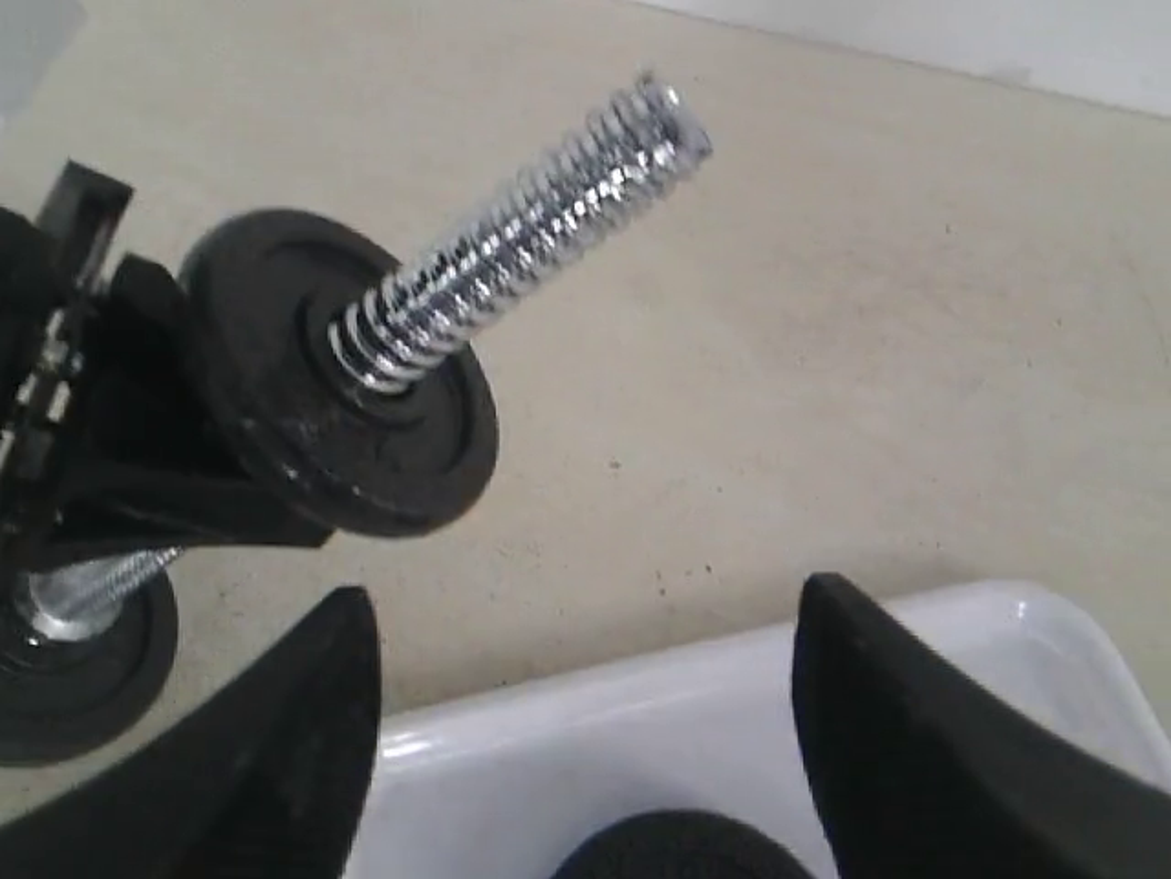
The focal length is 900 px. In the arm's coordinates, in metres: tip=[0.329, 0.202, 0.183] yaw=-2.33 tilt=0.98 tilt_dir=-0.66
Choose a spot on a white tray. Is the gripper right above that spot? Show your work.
White tray: at (494, 782)
Going straight down, the gripper lands at: (662, 865)
Error right in the picture ≈ -0.053 m
Error up in the picture ≈ 0.027 m
Picture right, in the arm's axes = (cos(yaw), sin(yaw)) = (cos(-2.33), sin(-2.33)) = (-0.688, -0.725)
Picture up, in the arm's axes = (-sin(yaw), cos(yaw)) = (0.725, -0.688)
Move = error right × picture right + error up × picture up = -0.053 × (-0.688, -0.725) + 0.027 × (0.725, -0.688) = (0.056, 0.020) m
New position = tip + move = (0.329, 0.202) + (0.056, 0.020) = (0.385, 0.222) m
Distance to move = √(0.056² + 0.020²) = 0.059 m
Lined up (within 0.02 m)? 0.059 ≥ 0.02, so no
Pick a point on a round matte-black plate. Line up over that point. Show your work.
Round matte-black plate: at (70, 696)
Going straight down, the gripper lands at: (662, 865)
Error right in the picture ≈ -0.177 m
Error up in the picture ≈ 0.046 m
Picture right, in the arm's axes = (cos(yaw), sin(yaw)) = (cos(-2.33), sin(-2.33)) = (-0.688, -0.725)
Picture up, in the arm's axes = (-sin(yaw), cos(yaw)) = (0.725, -0.688)
Move = error right × picture right + error up × picture up = -0.177 × (-0.688, -0.725) + 0.046 × (0.725, -0.688) = (0.155, 0.097) m
New position = tip + move = (0.329, 0.202) + (0.155, 0.097) = (0.484, 0.299) m
Distance to move = √(0.155² + 0.097²) = 0.183 m
Lined up to begin with (within 0.02 m)? 0.183 ≥ 0.02, so no
